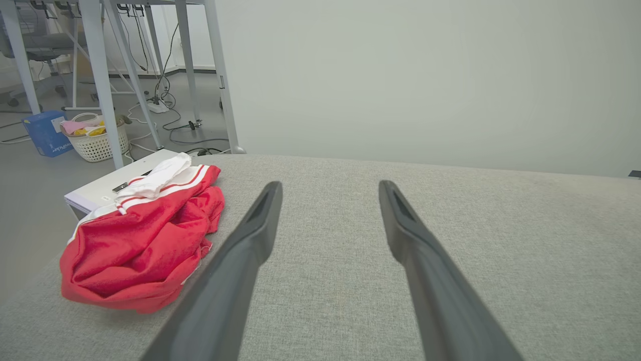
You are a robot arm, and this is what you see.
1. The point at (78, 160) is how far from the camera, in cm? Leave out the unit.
117.7
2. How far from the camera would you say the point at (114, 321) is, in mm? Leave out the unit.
210
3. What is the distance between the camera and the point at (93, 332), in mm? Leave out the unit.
202
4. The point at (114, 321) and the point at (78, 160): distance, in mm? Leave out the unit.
1422
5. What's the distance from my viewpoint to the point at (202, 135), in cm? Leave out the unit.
144.1
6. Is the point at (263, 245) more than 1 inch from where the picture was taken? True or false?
true
